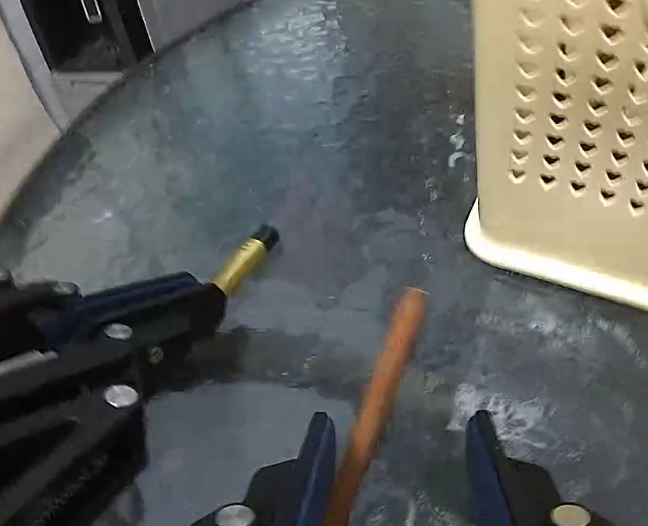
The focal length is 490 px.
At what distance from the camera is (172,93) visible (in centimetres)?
28.9

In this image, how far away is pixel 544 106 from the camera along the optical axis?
103 mm

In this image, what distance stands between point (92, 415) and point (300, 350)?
79 mm

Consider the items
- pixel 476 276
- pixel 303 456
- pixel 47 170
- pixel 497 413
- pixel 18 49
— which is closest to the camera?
pixel 303 456

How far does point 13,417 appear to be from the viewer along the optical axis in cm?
7.9

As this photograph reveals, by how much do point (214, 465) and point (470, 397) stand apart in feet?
0.26

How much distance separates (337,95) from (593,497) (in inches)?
8.59

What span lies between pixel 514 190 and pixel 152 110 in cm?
23.3

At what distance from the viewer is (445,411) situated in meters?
0.13

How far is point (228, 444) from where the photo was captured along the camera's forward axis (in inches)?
5.36

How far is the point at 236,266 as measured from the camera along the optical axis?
174 millimetres

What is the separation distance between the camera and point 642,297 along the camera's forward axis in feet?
0.42

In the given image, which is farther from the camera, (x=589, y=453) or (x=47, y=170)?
(x=47, y=170)

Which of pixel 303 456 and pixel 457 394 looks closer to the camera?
pixel 303 456

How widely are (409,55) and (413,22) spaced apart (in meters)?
0.05

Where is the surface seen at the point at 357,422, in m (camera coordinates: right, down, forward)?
(0.009, 0.044, 0.130)

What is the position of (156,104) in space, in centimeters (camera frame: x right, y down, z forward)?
(-10.8, -10.0, 28.5)

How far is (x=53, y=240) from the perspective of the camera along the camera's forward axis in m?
0.22

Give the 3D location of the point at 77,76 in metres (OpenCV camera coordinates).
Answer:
(-0.477, -0.355, 0.791)

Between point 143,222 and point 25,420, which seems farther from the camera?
point 143,222

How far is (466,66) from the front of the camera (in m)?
0.25

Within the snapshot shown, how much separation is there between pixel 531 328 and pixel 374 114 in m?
0.14

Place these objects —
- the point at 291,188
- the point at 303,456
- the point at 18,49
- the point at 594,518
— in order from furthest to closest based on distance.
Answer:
1. the point at 18,49
2. the point at 291,188
3. the point at 303,456
4. the point at 594,518
